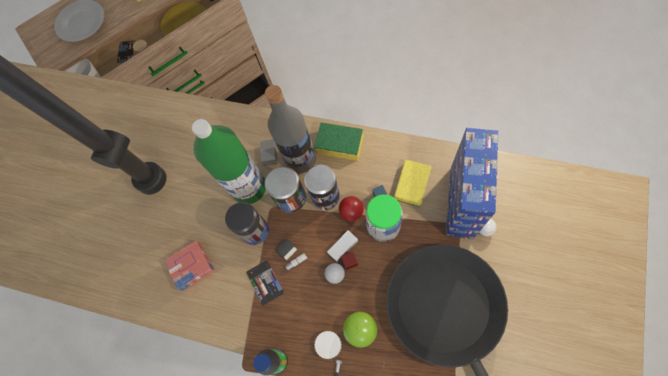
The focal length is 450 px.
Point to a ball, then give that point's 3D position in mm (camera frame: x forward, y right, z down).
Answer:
(334, 273), at (949, 1, 180)

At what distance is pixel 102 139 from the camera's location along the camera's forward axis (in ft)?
2.904

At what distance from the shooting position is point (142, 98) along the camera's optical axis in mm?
1199

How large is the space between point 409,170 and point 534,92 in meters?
1.220

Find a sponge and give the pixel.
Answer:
[412, 183]

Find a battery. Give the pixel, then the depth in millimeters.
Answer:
(296, 261), 994 millimeters

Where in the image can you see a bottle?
(289, 132)

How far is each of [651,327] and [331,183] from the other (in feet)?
4.619

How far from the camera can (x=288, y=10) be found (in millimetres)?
2239

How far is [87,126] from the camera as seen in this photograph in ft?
2.769

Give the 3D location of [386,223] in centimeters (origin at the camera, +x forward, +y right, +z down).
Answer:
(89.9, 10.5, 7.1)

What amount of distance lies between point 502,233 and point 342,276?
14.35 inches

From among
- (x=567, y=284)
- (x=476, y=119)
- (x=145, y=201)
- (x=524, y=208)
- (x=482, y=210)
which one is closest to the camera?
(x=482, y=210)

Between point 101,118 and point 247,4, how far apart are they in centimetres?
132.7

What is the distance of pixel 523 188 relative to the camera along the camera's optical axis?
101.8cm

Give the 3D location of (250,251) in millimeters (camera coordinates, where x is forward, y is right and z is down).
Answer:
(1028, -190, 145)

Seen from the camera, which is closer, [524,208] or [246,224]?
[246,224]

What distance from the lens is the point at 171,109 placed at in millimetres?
1180

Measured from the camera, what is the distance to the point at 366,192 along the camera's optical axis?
3.446 feet

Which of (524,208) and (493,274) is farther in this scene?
(524,208)

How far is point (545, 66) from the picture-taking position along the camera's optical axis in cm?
199.7
